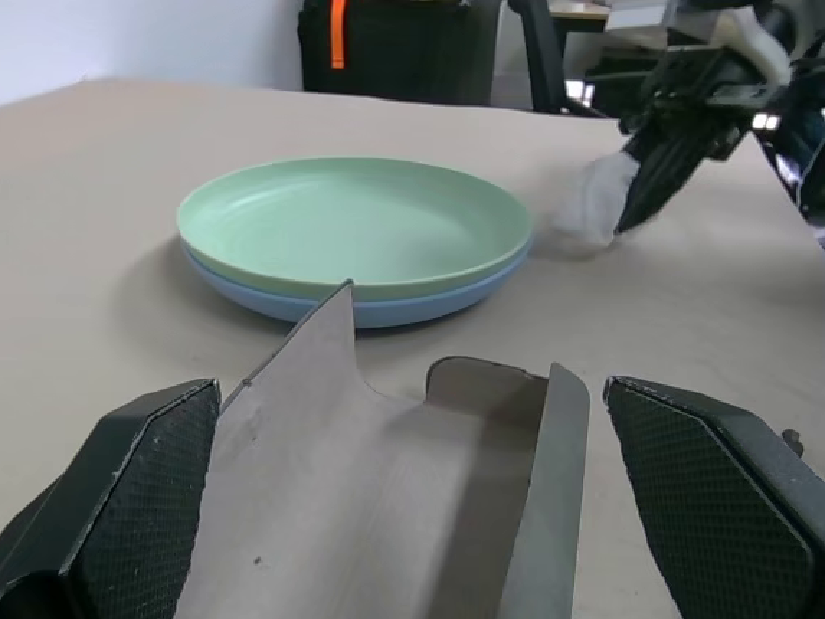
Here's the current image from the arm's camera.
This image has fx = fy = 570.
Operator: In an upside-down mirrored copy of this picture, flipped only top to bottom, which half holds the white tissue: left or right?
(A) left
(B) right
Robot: (B) right
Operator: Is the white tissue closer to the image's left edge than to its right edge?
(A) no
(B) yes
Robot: (A) no
